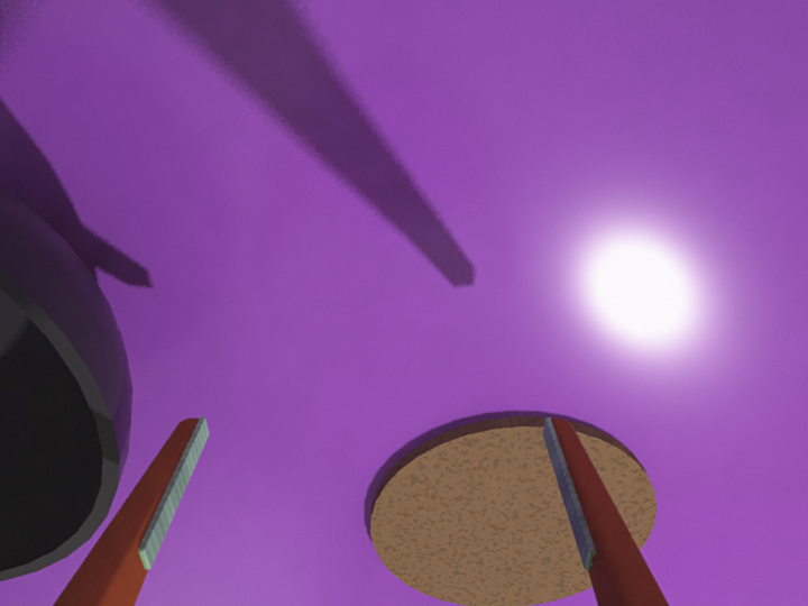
(1) What vertical correction in the tool frame aligns the tool tip with the coaster located at (497, 513)? Report lengths in inches.
Solution: 2.5 inches down
(2) What vertical correction in the tool frame aligns the tool tip with the spot at (73, 154)? Report lengths in inches.
Solution: 1.9 inches up
(3) What vertical correction in the tool frame aligns the tool tip with the spot at (279, 469)? Report lengths in inches.
Solution: 1.8 inches down
